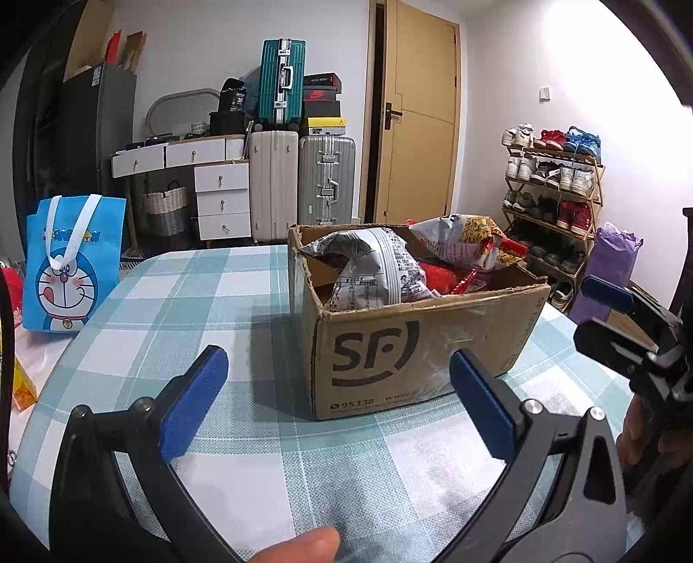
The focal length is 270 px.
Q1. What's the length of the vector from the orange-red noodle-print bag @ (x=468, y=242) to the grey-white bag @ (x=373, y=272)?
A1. About 10.5 cm

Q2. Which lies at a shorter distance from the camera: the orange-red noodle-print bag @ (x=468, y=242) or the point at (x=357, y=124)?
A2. The orange-red noodle-print bag @ (x=468, y=242)

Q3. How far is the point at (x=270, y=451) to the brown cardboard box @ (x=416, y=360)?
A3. About 12.2 cm

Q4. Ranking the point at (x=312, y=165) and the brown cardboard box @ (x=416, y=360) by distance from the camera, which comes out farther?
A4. The point at (x=312, y=165)

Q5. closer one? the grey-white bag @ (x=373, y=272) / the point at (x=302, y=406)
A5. The grey-white bag @ (x=373, y=272)

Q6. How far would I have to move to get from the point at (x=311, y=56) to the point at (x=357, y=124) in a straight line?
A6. About 70.9 cm

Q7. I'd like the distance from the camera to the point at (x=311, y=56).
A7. About 156.0 cm

